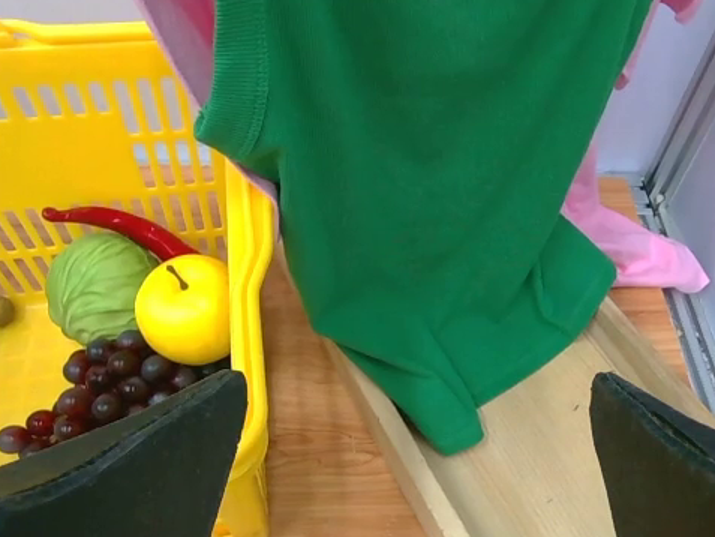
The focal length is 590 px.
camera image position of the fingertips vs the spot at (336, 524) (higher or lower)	higher
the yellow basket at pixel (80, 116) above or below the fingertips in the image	above
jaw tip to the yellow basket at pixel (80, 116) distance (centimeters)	39
